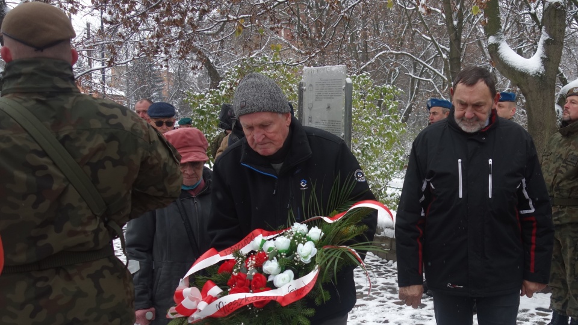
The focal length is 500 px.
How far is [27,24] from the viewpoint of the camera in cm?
202

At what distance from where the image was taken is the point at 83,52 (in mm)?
14891

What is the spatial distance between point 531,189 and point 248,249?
69.7 inches

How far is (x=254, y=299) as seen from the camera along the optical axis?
2.10m

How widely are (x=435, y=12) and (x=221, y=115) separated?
33.4ft

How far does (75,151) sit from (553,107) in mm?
6645

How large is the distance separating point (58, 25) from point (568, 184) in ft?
14.2

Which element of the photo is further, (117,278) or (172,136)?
(172,136)

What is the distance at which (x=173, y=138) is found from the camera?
335 cm

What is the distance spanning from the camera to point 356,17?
62.5ft

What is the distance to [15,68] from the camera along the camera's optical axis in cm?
204

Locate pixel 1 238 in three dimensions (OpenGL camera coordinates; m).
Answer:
(-1.06, -0.28, -1.85)

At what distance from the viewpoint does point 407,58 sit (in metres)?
22.8

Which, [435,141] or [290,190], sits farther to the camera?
[435,141]

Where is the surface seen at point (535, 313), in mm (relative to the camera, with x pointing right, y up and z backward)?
(2648, -1620, -5398)

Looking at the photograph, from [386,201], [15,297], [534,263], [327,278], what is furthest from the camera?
[386,201]

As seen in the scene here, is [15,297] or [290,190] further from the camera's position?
[290,190]

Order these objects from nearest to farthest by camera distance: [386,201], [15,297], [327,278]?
[15,297]
[327,278]
[386,201]

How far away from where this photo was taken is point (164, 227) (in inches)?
126

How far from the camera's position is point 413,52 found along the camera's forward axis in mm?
20125

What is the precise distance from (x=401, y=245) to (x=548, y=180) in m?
2.40

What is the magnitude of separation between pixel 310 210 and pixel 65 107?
50.0 inches

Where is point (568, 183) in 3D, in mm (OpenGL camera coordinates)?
(2522, -188, -4543)
